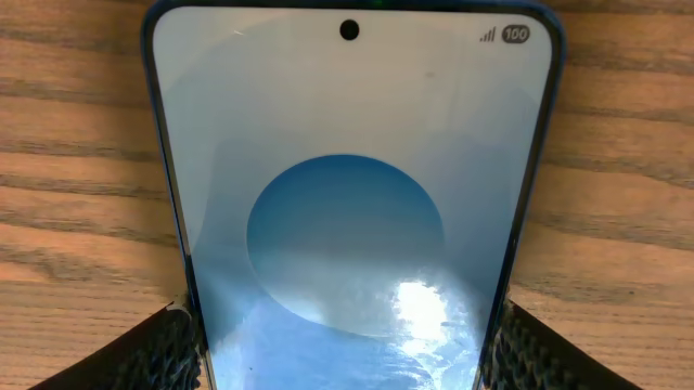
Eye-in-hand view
I need the distance from the fingertips to the phone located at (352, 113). Answer in a sentence.
Right now, the phone is 5.7 cm from the gripper tips.
